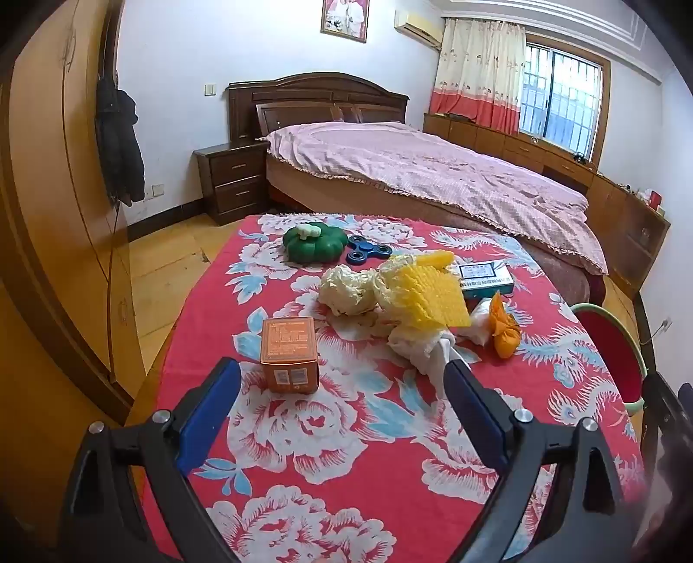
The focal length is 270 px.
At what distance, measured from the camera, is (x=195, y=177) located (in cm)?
162.0

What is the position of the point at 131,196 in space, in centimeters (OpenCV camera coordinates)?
(-118.2, -50.5, 107.2)

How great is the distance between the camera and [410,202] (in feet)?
3.162

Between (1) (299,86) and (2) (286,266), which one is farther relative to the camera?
(1) (299,86)

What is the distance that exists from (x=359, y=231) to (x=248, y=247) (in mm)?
187

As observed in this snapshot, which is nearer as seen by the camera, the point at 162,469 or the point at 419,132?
the point at 162,469

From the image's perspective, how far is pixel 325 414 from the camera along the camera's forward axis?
7.89 inches

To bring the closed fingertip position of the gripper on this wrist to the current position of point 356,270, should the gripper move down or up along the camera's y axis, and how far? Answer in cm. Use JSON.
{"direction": "up", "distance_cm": 5.8}

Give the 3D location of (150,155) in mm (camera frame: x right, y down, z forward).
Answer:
(-1303, -891, 1288)

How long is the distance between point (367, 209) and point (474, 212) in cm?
47.9

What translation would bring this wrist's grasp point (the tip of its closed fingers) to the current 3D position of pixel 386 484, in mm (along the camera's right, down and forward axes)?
(32, 110, 23)

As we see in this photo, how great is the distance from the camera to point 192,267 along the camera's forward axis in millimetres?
1266

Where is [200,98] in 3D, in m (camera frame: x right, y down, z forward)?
(-0.988, -1.304, 1.295)

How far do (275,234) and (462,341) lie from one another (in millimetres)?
330

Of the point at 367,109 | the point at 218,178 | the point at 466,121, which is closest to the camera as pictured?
the point at 218,178

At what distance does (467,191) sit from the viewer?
0.887 m

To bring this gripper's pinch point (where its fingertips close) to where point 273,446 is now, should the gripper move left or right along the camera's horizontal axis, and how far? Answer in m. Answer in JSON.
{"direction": "left", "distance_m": 0.054}

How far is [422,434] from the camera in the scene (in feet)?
0.611

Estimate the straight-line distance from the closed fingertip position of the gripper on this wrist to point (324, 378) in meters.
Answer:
0.110

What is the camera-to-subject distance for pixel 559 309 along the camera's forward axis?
12.27 inches

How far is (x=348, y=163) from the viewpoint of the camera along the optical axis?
119.0cm

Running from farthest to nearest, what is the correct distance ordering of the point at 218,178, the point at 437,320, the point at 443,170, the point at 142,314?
1. the point at 218,178
2. the point at 443,170
3. the point at 142,314
4. the point at 437,320

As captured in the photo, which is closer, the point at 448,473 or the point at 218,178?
the point at 448,473

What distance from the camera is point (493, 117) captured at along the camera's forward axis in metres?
2.373

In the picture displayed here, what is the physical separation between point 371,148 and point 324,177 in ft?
1.474

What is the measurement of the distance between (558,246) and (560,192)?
111.9 cm

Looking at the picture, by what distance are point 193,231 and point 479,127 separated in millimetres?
3177
